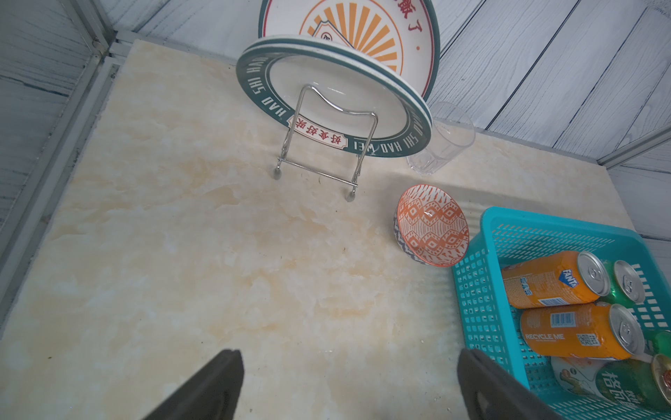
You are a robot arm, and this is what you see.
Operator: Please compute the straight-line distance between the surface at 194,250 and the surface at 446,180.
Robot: 0.418 m
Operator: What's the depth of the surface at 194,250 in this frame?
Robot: 0.271 m
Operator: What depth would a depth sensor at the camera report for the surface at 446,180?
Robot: 0.441 m
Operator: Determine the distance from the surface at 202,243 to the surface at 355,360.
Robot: 0.223 m
